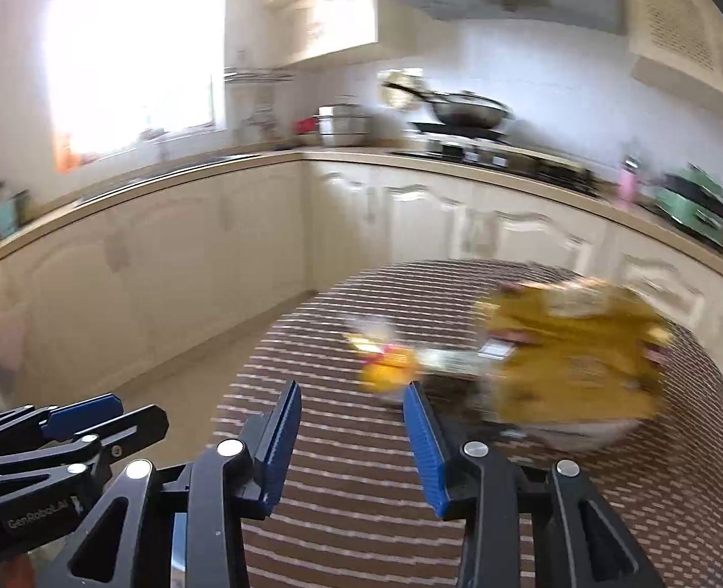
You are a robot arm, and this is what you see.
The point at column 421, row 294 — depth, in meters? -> 0.353 meters
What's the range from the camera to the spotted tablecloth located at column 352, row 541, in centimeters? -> 12.8 centimeters
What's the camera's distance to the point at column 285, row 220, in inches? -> 53.8 inches
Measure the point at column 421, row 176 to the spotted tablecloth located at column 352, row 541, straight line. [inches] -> 40.0 inches
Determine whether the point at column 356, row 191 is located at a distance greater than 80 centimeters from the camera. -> yes
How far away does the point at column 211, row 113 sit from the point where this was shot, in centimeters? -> 145.6 centimeters
